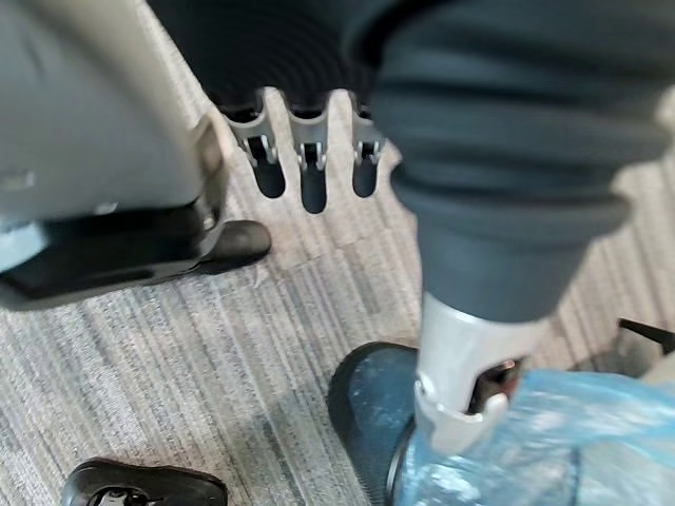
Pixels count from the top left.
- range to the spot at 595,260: 0.685 m
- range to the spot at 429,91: 0.048 m
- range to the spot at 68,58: 0.071 m
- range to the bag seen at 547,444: 0.195 m
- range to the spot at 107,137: 0.092 m
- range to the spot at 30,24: 0.063 m
